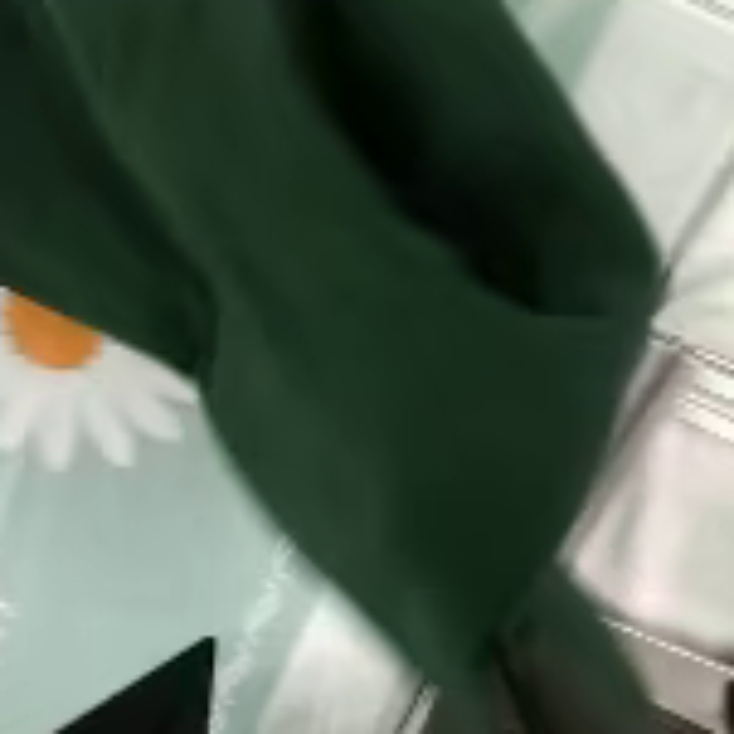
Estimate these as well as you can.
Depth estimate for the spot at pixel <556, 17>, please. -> 0.375m
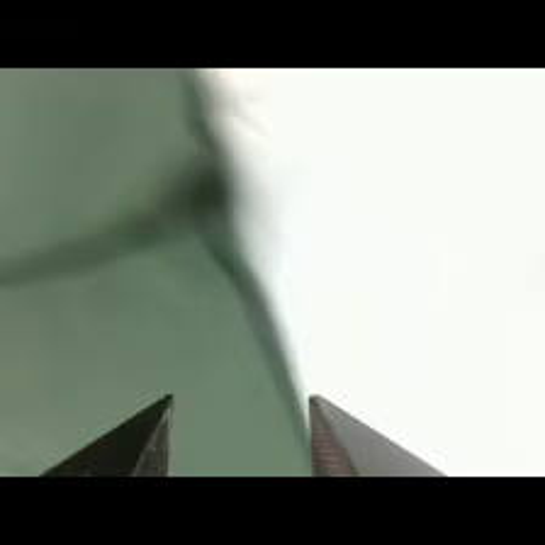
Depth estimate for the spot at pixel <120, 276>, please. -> 0.284m
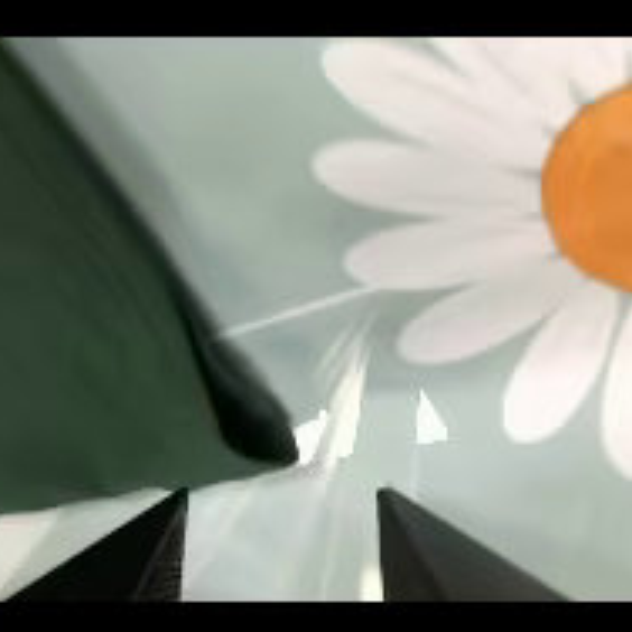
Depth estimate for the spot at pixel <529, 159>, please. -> 0.150m
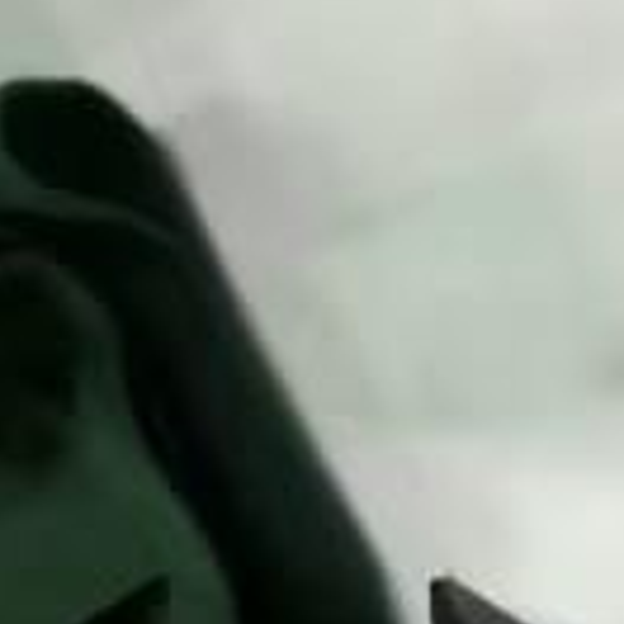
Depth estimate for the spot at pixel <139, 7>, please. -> 0.203m
